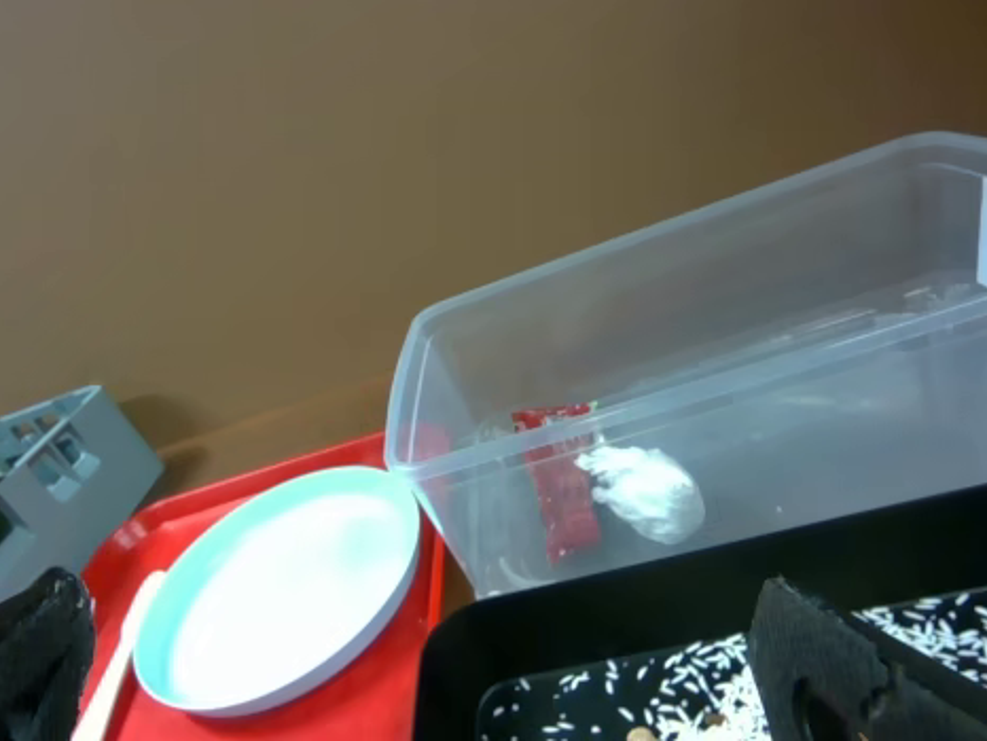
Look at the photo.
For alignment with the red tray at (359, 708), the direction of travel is left.
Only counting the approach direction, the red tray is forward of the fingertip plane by fifteen centimetres.
